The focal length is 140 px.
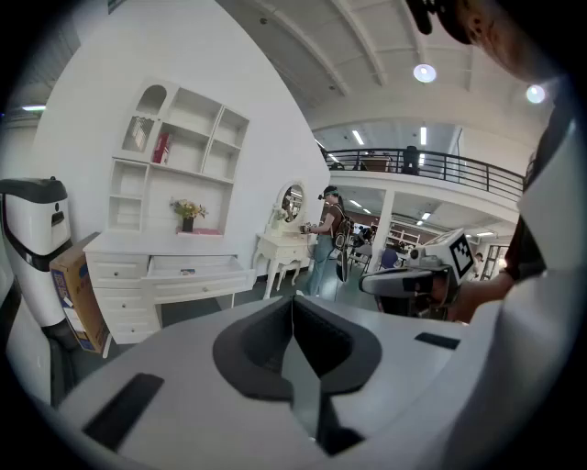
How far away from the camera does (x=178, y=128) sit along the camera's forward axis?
726 millimetres

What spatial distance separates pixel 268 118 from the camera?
4.558 feet

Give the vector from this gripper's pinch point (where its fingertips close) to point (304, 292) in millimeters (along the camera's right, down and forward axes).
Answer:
(172, 840, 1810)

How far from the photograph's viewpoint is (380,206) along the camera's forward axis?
4.70 meters

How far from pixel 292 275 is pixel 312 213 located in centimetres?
117.6

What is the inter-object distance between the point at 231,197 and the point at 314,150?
5.462 ft

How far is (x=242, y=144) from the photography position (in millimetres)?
1086

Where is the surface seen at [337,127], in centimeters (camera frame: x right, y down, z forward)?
(158.0, -364.7, 402.3)

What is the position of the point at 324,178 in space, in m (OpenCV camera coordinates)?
(0.613, -1.002, 2.477)

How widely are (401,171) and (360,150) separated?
1499 millimetres

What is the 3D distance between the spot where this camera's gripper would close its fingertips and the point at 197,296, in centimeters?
73.2

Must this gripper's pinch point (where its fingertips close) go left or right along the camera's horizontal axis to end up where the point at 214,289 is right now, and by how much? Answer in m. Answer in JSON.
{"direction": "left", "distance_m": 0.421}

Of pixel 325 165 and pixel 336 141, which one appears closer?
pixel 325 165

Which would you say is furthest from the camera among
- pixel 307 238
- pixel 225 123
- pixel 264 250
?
pixel 307 238

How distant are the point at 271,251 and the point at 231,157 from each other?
108.7 cm

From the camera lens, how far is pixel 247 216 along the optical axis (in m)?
1.58

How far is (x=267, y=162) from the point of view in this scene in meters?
1.57

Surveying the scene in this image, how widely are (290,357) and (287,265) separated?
3.722ft

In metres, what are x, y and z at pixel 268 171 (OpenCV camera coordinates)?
(-0.290, -0.747, 1.616)

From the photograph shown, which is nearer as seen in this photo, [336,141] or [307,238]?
[307,238]

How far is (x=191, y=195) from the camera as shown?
1101 millimetres

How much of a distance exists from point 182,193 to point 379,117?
5.09m

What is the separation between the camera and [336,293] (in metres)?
2.26

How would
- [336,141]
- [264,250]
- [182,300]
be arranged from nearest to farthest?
[182,300] < [264,250] < [336,141]

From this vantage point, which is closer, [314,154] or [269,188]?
[269,188]

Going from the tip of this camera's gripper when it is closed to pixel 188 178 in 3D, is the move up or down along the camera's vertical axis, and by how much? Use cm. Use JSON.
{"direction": "up", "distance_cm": 53.7}

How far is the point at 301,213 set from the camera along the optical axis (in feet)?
7.19
